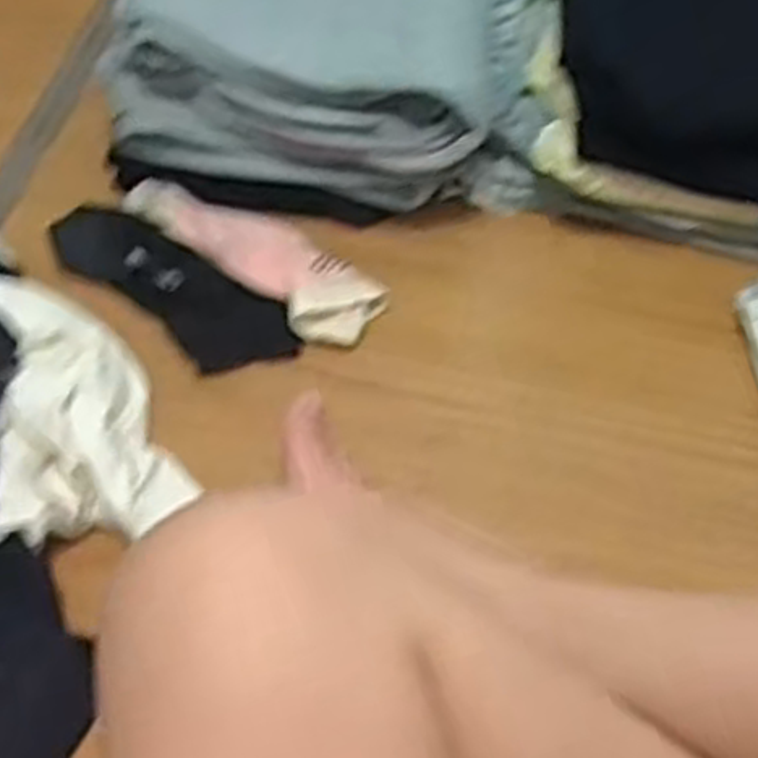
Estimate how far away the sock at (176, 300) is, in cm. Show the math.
Edge pixels: (60, 218), (290, 359)
True size ≈ 18.5 cm
Size in the image = √((290 - 60)² + (359 - 218)²) = 270 px
Focal length ≈ 1160 px
Depth = focal length × true size / size in the image = 1160 × 18.5 / 270 = 79.5 cm
